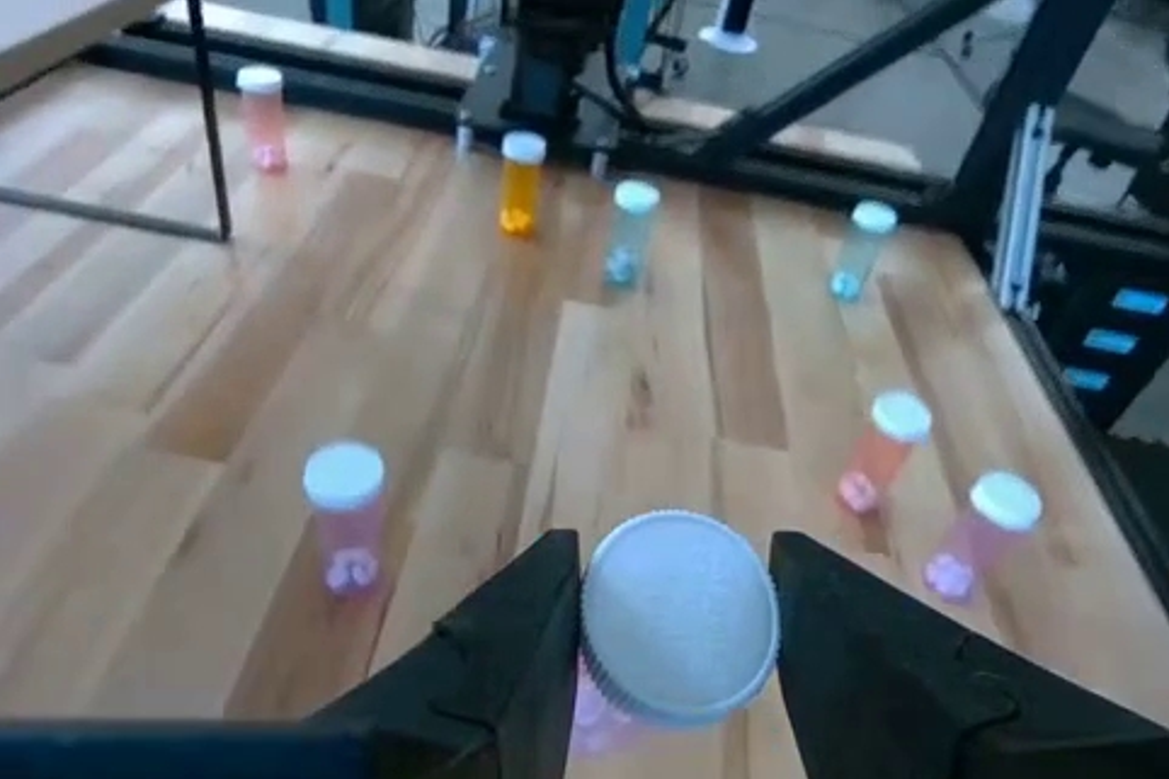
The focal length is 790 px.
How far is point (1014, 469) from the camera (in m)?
0.445
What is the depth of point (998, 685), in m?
0.065
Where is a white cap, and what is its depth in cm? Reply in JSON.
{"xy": [680, 615], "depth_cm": 9.8}
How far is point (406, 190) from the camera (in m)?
0.558
